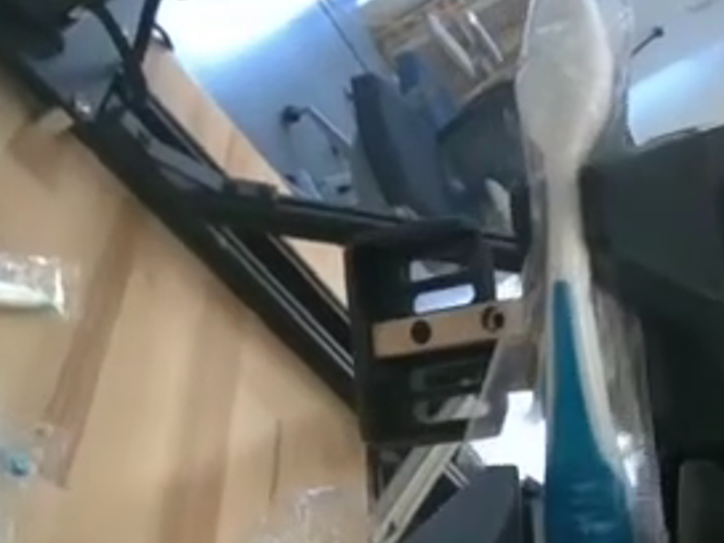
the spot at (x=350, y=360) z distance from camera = 25.4 inches
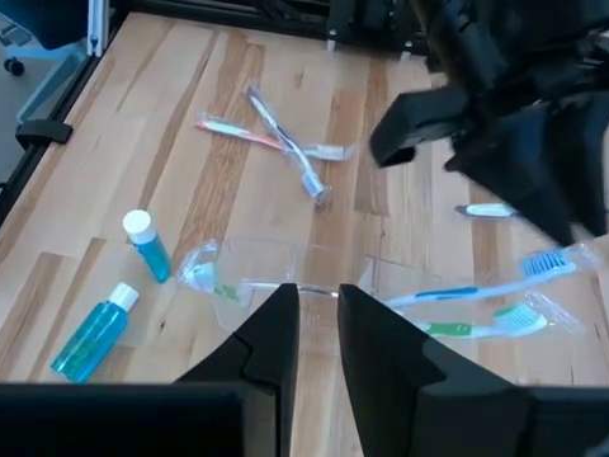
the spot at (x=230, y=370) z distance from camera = 2.4 inches
